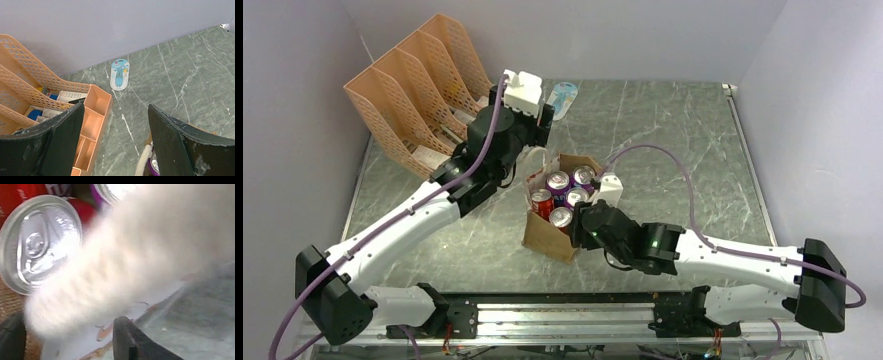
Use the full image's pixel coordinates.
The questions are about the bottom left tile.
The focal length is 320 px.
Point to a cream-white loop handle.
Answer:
[206, 197]

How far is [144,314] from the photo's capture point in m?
0.266

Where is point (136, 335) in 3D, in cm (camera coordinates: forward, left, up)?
(12.0, -0.7, -2.4)

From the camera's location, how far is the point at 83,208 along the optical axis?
16.4 centimetres

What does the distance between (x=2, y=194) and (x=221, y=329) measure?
18.5 cm

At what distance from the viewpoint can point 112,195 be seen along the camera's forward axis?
0.160 m

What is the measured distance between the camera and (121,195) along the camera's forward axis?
15.9 centimetres

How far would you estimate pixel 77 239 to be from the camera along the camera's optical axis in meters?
0.155

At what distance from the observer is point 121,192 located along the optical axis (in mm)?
159

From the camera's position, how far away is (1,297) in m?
0.155

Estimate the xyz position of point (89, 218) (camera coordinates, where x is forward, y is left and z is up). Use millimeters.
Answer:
(163, 15, 27)

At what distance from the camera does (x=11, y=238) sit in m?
0.162

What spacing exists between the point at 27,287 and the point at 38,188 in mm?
60

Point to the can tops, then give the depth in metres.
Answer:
[39,242], 0.160 metres
